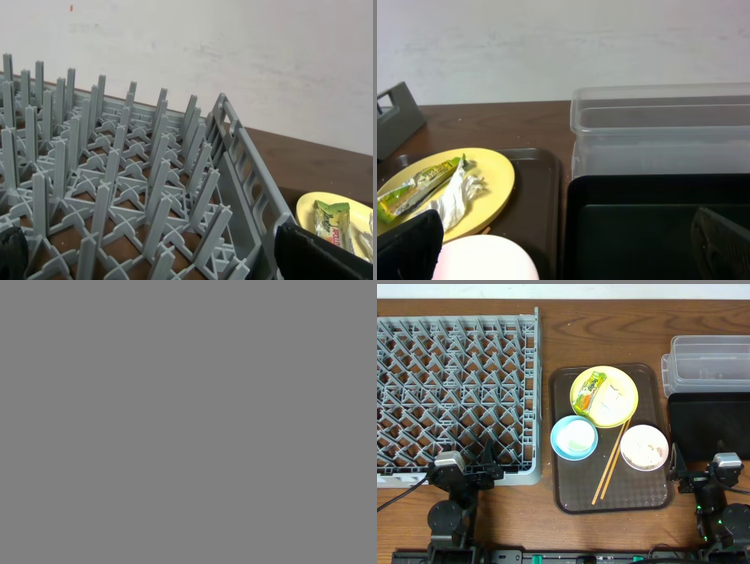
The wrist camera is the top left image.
How far away from the fingertips is the rack pegs at [74, 143]? Answer in metres. Roughly is fine.

0.25 m.

What is the current distance between the fingertips and the plate at [308, 212]? Answer in metres. Roughly is fine.

0.36 m.

